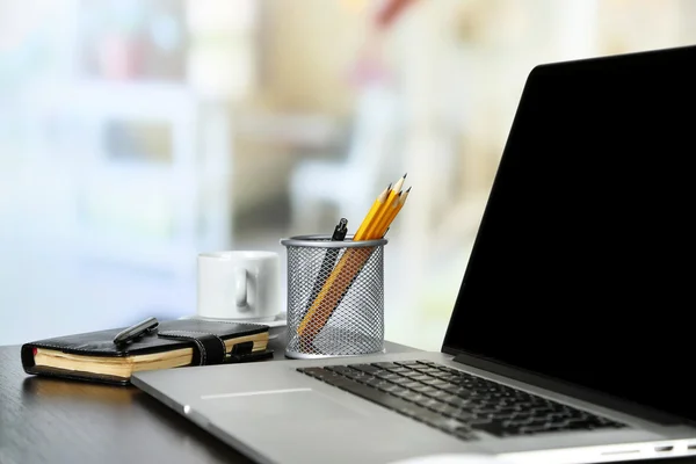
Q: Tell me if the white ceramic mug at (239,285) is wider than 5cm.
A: Yes.
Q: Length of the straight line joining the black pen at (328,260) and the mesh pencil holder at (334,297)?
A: 3.3cm.
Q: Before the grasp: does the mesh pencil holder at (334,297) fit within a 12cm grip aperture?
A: Yes.
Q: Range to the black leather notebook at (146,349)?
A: 123.2cm.
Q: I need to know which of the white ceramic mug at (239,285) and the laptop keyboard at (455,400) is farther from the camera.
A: The white ceramic mug.
